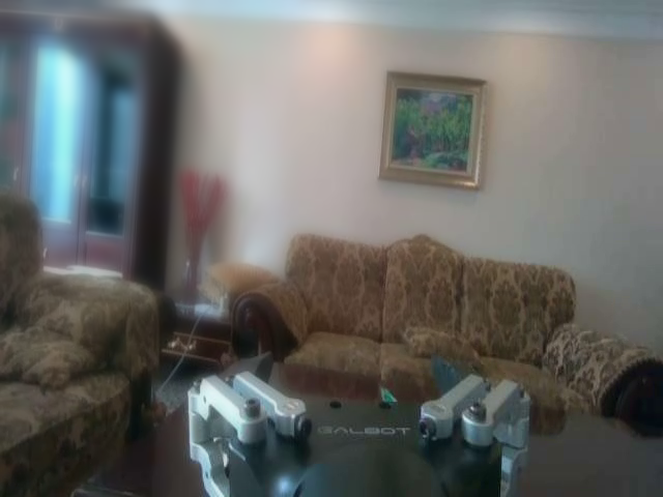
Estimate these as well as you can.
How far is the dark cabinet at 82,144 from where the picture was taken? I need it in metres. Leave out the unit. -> 2.57
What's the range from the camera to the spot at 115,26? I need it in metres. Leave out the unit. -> 2.50
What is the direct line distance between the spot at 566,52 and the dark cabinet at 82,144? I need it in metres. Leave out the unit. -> 3.75
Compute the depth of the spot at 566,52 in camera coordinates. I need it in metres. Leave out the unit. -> 2.57
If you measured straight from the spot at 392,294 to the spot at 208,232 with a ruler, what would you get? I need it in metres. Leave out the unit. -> 1.60
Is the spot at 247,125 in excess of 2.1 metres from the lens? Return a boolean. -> true
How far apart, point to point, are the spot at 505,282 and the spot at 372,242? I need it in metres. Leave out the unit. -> 0.99
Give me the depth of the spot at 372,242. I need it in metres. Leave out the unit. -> 2.72
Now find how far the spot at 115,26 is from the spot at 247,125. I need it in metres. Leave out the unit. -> 1.06
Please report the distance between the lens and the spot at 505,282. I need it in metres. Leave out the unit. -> 2.30
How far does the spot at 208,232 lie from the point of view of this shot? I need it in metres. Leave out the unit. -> 2.87
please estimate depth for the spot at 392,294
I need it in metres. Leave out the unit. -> 2.38
